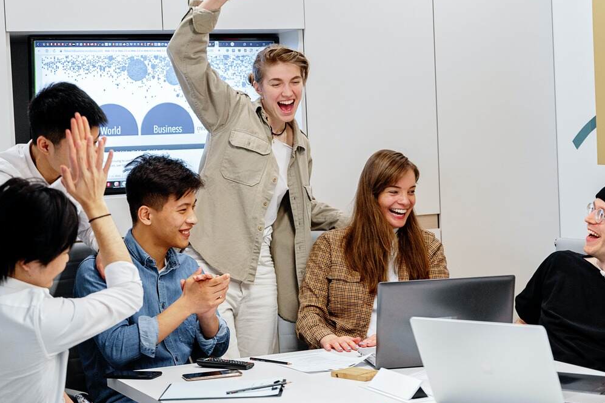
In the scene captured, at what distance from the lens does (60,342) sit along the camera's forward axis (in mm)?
1846

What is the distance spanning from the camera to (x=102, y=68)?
3.78 meters

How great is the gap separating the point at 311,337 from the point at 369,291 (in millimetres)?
278

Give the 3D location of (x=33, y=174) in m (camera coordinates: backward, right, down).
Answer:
(-2.61, -0.84, -0.09)

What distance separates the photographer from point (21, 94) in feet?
12.3

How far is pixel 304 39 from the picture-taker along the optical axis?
398 centimetres

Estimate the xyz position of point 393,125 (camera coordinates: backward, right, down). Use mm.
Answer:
(-4176, 454, -380)

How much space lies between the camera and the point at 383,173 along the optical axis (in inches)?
125

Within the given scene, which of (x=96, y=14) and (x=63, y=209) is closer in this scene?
(x=63, y=209)

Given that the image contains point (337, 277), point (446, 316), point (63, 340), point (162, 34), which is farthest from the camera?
point (162, 34)

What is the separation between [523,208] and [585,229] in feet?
1.10

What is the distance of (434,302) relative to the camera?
7.65 ft

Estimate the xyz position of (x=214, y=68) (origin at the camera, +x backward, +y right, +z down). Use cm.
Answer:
(-399, -42, -64)

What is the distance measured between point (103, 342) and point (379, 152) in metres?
1.35

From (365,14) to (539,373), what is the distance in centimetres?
263

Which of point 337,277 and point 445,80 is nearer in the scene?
point 337,277

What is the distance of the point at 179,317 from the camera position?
2.41 metres

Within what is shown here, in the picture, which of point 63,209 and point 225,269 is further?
point 225,269

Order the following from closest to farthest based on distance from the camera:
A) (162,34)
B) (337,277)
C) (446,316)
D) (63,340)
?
(63,340) < (446,316) < (337,277) < (162,34)

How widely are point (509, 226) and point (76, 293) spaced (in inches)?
105

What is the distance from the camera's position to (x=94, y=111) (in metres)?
2.59

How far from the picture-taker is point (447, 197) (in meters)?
4.33

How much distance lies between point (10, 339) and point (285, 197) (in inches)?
66.3
